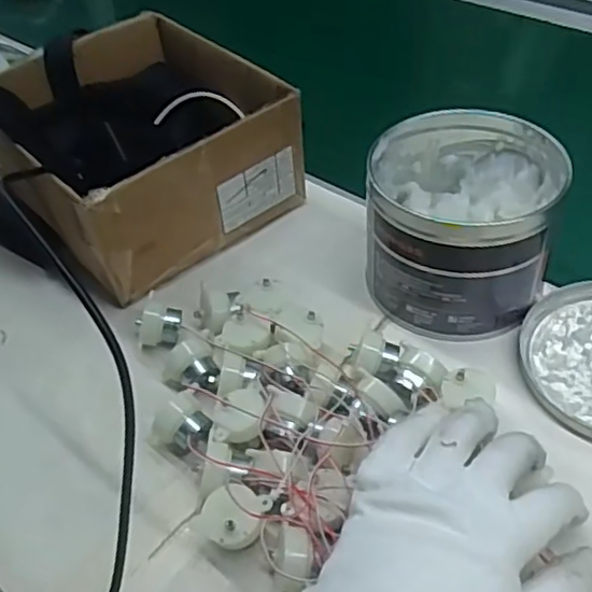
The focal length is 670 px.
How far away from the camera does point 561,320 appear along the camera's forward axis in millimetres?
464

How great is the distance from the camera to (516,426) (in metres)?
0.41

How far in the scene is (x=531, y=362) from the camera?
44.3 centimetres

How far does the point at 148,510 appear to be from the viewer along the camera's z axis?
39.1 cm

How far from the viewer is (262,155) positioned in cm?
51.3

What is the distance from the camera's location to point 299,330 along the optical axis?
43.6 cm

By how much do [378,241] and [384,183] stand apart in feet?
0.23

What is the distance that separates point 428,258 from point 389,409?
106 millimetres

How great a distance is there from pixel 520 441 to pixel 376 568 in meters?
0.11

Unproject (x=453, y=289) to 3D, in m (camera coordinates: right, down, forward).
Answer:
(0.105, -0.005, 0.445)

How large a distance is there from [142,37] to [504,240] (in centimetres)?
36.9

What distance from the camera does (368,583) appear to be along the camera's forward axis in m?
0.27

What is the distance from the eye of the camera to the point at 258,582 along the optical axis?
357 mm

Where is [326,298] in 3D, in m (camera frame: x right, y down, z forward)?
(0.022, 0.002, 0.481)

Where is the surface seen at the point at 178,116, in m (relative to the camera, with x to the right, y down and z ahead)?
(-0.106, -0.161, 0.607)

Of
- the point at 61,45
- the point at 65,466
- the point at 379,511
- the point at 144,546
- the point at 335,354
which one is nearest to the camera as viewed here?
the point at 379,511

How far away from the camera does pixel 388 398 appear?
1.309ft

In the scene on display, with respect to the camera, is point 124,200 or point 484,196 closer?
point 124,200

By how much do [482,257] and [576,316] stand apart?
0.09m

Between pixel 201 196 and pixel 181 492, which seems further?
pixel 201 196

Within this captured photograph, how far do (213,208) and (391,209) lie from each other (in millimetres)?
145

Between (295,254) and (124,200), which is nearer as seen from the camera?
(124,200)

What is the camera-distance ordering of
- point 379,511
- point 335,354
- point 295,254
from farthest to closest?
1. point 295,254
2. point 335,354
3. point 379,511
